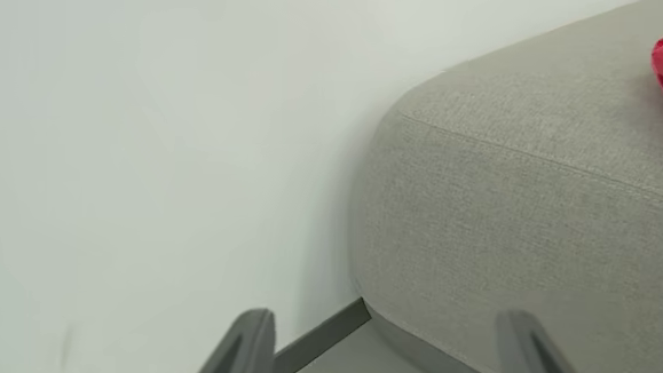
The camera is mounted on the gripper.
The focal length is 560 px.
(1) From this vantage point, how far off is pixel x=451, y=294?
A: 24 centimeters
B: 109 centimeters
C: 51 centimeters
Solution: C: 51 centimeters
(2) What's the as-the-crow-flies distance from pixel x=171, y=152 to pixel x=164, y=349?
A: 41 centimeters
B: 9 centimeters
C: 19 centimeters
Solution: C: 19 centimeters
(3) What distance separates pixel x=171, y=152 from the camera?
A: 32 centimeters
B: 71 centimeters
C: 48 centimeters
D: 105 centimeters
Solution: C: 48 centimeters
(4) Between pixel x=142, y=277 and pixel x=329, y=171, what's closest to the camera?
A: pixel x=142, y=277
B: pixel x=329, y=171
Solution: A: pixel x=142, y=277
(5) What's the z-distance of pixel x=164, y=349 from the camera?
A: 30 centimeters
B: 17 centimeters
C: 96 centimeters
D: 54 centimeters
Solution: D: 54 centimeters
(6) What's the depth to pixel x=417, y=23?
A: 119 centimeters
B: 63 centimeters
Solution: B: 63 centimeters
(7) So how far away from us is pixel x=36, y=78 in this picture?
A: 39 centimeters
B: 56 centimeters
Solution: A: 39 centimeters
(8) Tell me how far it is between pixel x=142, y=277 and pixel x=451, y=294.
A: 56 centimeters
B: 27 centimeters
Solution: B: 27 centimeters
